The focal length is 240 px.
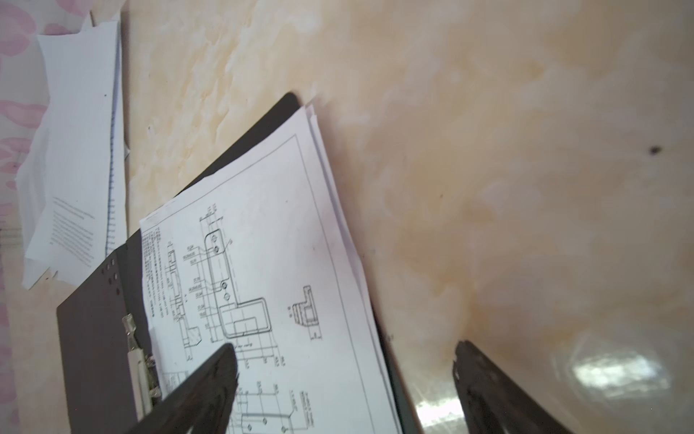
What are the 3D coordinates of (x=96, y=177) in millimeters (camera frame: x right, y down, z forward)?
(-292, -45, 284)

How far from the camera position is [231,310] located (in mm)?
172

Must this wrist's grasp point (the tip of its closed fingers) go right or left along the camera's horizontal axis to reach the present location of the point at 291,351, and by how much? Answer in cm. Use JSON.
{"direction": "left", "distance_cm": 3.1}

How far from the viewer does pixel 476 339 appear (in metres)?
0.102

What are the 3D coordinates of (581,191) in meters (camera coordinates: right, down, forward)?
(0.085, -0.009, 0.087)

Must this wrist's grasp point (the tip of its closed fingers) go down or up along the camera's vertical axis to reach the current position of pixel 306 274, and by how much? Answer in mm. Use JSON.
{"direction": "up", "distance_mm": 19}

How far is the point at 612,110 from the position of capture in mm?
83

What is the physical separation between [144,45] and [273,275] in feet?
0.837

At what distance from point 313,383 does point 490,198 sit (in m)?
0.130

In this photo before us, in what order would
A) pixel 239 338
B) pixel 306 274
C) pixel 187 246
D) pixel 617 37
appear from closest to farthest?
pixel 617 37, pixel 306 274, pixel 239 338, pixel 187 246

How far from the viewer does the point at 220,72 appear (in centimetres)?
18.1

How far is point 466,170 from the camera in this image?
0.342 feet

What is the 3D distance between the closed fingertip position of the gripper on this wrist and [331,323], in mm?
40

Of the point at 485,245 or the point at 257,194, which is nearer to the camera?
the point at 485,245

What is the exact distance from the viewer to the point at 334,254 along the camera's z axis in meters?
0.133

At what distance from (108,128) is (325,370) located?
33.2cm

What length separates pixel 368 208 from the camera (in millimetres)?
125

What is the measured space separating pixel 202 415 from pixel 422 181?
0.113 meters

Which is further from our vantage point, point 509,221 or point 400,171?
point 400,171

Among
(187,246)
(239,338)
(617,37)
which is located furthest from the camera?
(187,246)

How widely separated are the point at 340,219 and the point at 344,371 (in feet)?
0.249

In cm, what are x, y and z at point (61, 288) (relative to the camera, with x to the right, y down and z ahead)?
(-40.4, 9.3, 34.5)

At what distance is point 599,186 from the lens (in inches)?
3.34

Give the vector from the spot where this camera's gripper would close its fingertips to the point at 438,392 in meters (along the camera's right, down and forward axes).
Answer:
(0.043, 0.023, 0.015)

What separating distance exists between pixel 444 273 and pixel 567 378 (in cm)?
5.3

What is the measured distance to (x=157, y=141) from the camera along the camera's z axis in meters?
0.223
